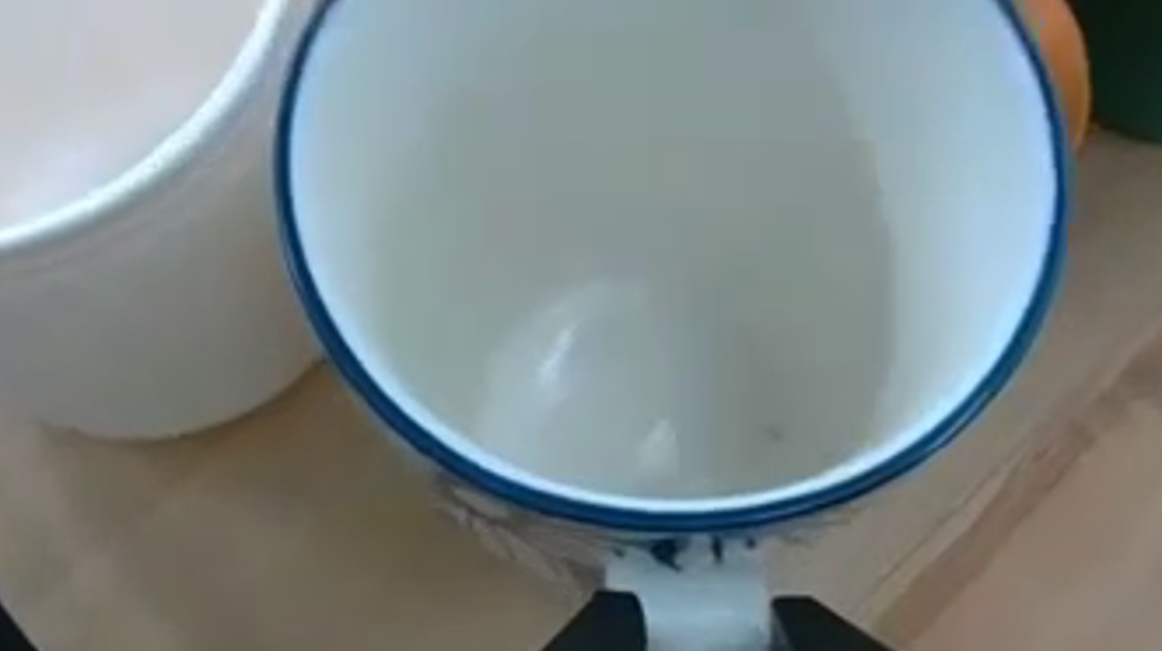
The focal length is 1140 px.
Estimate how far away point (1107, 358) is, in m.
0.232
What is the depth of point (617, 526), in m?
0.111
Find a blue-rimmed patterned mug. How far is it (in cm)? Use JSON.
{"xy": [673, 190], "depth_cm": 16.0}
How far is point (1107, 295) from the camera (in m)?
0.236
